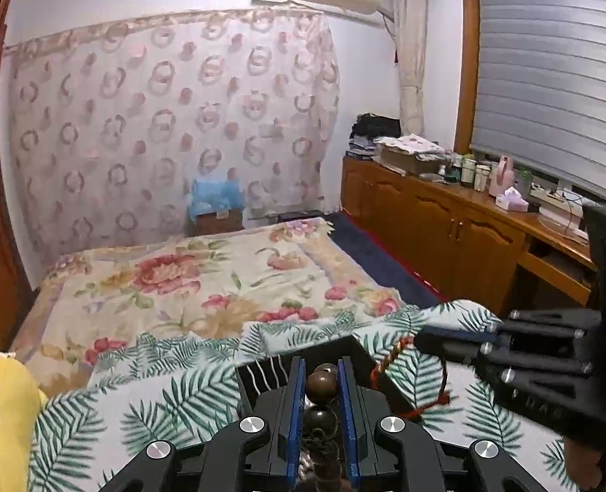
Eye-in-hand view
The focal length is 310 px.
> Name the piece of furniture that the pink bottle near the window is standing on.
The pink bottle is on the long wooden cabinet.
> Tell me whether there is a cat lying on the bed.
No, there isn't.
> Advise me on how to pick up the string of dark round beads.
Grip it gently and lift slowly.
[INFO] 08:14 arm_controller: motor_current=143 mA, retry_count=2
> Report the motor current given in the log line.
143 mA
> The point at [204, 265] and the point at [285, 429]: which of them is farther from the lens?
The point at [204, 265].
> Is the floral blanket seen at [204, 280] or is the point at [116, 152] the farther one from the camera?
The point at [116, 152].
